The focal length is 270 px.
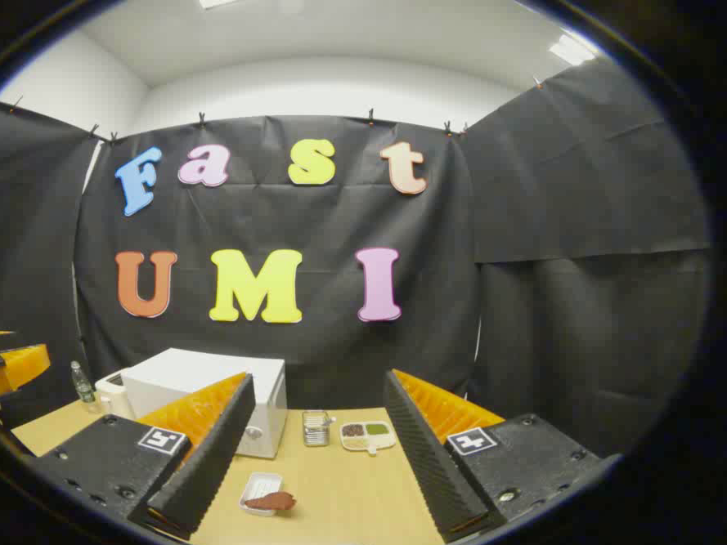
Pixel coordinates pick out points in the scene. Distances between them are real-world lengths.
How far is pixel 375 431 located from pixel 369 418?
0.096 m

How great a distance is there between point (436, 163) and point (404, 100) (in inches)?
19.99

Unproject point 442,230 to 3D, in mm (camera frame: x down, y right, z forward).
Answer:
(-195, 329, 1032)

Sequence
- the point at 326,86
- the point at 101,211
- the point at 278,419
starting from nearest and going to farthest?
the point at 278,419 → the point at 101,211 → the point at 326,86

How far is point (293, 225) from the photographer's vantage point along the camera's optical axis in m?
0.958

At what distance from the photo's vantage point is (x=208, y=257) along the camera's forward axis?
87.5 centimetres

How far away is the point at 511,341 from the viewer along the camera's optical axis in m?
0.814

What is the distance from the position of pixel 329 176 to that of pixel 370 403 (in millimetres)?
1054

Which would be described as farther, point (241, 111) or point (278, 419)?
point (241, 111)

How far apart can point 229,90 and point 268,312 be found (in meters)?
1.335

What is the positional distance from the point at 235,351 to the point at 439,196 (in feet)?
3.547

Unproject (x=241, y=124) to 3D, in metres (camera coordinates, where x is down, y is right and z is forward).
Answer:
(-0.778, -0.514, 0.914)

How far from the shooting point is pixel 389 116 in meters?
1.089

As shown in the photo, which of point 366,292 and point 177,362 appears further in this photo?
point 366,292

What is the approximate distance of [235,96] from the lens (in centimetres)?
94.3

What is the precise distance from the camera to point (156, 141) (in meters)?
0.801

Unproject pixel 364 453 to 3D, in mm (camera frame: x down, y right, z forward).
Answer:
(557, 33, 551)

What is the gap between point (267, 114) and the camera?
0.977 m

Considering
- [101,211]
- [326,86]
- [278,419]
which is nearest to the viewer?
[278,419]

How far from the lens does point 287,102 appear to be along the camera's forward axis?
1008 mm

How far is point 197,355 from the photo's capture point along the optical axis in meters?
0.679

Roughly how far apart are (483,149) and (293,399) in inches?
56.28

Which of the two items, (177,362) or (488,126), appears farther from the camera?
(488,126)
